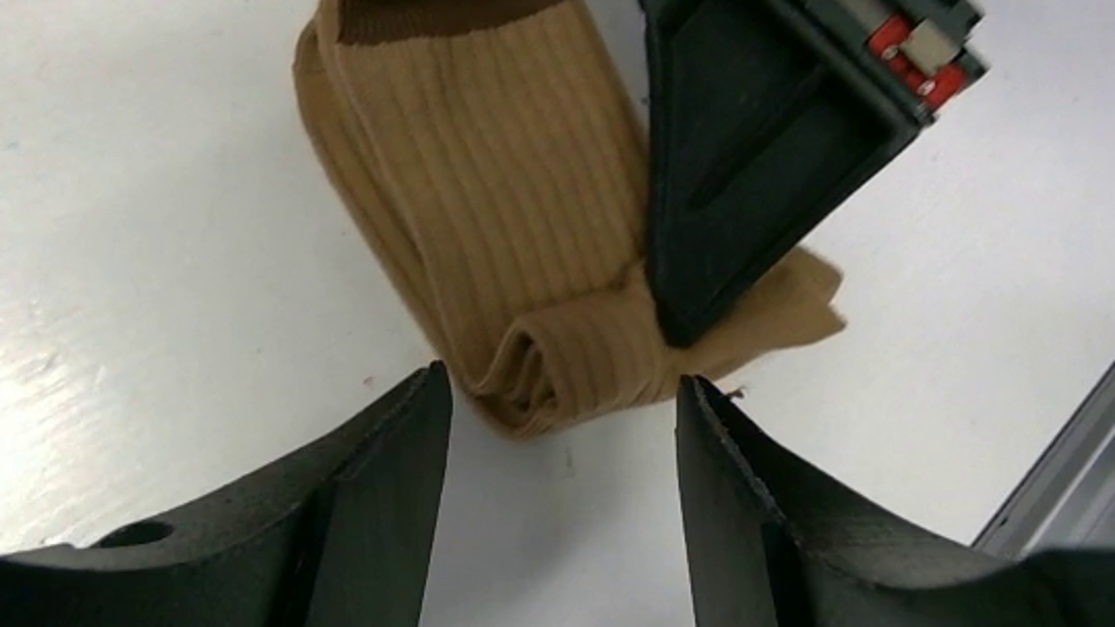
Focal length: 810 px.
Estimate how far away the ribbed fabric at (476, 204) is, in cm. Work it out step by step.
Actual size ≈ 8.1 cm
Opposite edges: (387, 271), (624, 94)
Size in pixels = √((624 - 387)² + (271 - 94)²) = 296 px
Depth = focal length · actual size / size in pixels = 810 · 8.1 / 296 = 22.2 cm
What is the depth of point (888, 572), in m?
0.06
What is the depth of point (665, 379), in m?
0.20
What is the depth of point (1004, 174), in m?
0.31
